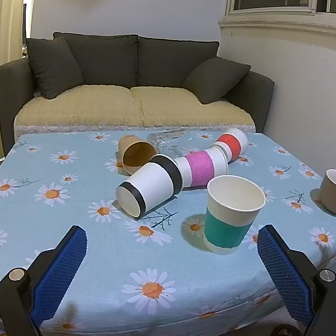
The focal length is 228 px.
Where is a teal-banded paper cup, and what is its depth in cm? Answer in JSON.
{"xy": [230, 214], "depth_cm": 24.6}
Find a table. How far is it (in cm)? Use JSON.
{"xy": [54, 214], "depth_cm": 31.1}
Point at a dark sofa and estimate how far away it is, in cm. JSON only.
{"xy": [135, 82], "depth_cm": 135.5}
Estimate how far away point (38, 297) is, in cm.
6.0
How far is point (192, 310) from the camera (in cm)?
23.6
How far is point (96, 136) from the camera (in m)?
0.58
